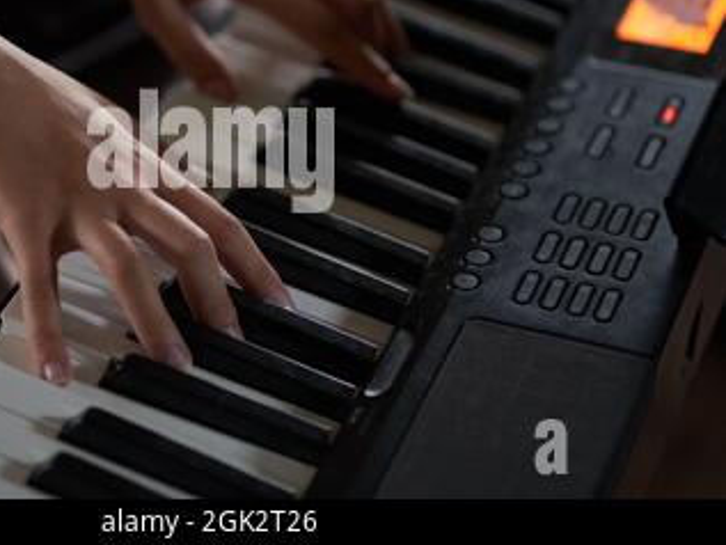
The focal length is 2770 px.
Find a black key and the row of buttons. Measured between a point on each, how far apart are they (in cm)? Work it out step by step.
Black key: pixel (214, 408), depth ~ 96.6 cm
Row of buttons: pixel (605, 216), depth ~ 104.8 cm
Gap in the image plane ~ 16.2 cm
Depth gap = 104.8 - 96.6 = 8.2 cm
Total distance = sqrt(gap in the image plane**2 + depth gap**2) = sqrt(16.2**2 + 8.2**2) = 18.2 cm
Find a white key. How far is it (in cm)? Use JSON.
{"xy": [83, 395], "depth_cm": 97.0}
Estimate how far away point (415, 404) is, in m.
0.968
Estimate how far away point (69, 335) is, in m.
0.995
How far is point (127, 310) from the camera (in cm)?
97.5
